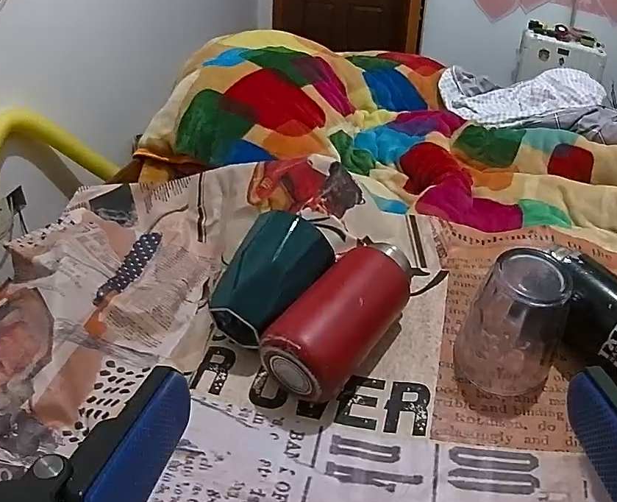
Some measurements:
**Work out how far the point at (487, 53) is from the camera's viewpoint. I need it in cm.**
~189.5 centimetres

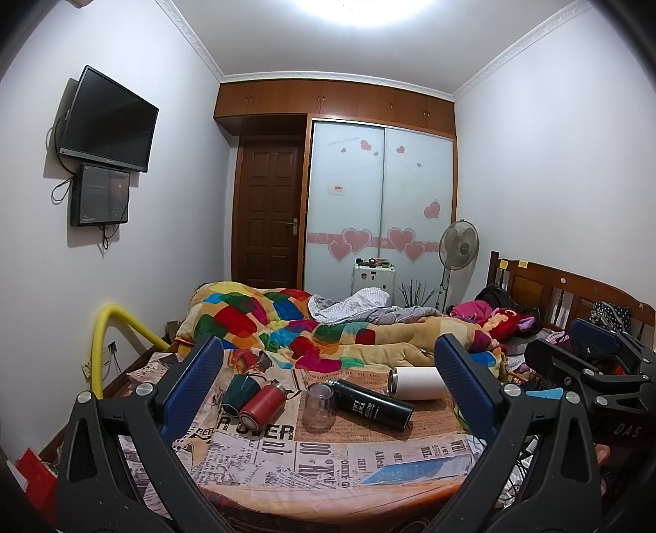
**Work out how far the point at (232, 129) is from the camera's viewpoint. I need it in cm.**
~254.6 centimetres

